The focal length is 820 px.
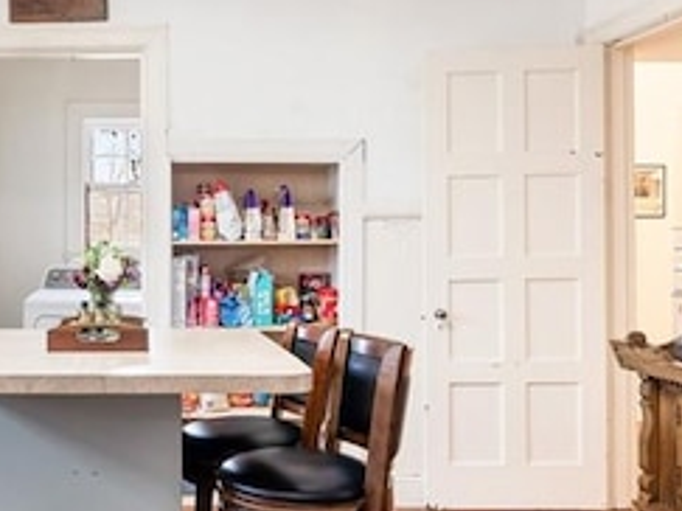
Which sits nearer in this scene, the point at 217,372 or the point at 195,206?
the point at 217,372

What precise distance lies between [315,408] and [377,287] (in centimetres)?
183

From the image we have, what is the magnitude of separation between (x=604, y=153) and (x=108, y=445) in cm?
293

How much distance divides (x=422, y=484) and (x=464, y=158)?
4.98 ft

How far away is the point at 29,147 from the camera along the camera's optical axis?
5.61m

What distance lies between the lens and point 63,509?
193cm

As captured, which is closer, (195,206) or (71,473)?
(71,473)

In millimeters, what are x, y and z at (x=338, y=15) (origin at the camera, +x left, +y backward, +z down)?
(42, -3998, -1141)

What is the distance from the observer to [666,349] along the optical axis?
9.96 feet

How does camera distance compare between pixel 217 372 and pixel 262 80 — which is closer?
pixel 217 372

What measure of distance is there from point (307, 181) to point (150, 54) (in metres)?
1.02

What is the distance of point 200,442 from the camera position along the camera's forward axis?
2.41 metres

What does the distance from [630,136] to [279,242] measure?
1.66 metres

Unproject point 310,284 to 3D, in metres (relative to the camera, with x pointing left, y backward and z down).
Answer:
(0.18, -4.15, 0.15)

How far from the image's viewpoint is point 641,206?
596 cm

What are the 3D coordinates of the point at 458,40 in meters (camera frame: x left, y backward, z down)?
(-0.51, -4.15, -1.02)

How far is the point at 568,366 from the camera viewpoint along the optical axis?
4.09m

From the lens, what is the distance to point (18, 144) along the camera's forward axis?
5.58 metres

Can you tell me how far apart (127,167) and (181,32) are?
226cm

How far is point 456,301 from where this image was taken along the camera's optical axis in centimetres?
400

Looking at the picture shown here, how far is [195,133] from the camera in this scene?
3826 millimetres
